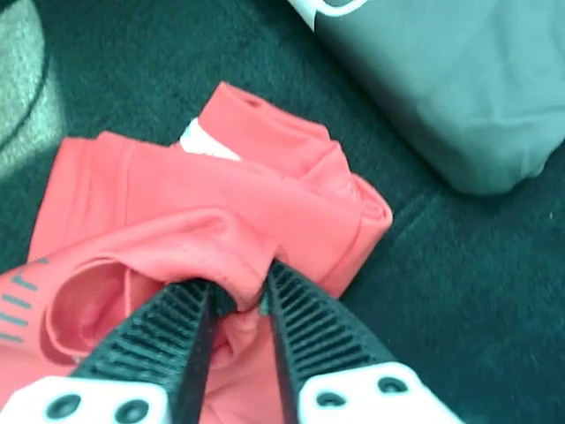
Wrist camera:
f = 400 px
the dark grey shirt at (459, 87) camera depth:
18 cm
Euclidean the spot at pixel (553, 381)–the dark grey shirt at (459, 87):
13 cm
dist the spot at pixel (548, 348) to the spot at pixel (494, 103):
11 cm
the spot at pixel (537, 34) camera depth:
19 cm
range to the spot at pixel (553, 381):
17 cm
